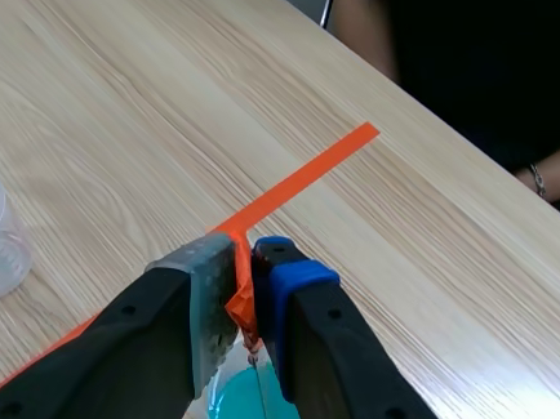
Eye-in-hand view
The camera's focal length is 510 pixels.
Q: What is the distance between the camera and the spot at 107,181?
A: approx. 0.48 m
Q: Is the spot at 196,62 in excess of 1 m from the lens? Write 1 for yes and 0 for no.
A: 0
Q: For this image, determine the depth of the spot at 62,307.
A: approx. 0.41 m
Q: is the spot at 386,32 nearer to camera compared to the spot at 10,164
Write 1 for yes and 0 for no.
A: 0
